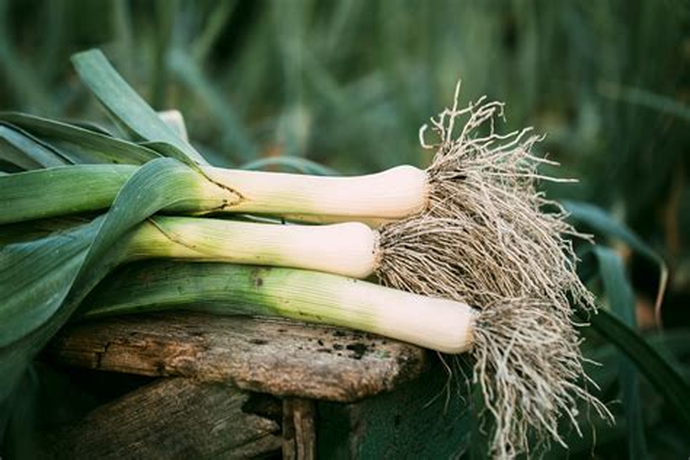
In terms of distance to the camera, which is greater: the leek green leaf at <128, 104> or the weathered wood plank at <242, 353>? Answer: leek green leaf
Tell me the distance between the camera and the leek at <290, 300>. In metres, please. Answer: 1.036
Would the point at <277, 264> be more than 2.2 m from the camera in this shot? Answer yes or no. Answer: no
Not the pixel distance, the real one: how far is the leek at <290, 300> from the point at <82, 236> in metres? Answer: 0.156
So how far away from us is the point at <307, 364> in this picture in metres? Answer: 0.996
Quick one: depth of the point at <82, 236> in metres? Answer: 1.014
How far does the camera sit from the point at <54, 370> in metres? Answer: 1.108
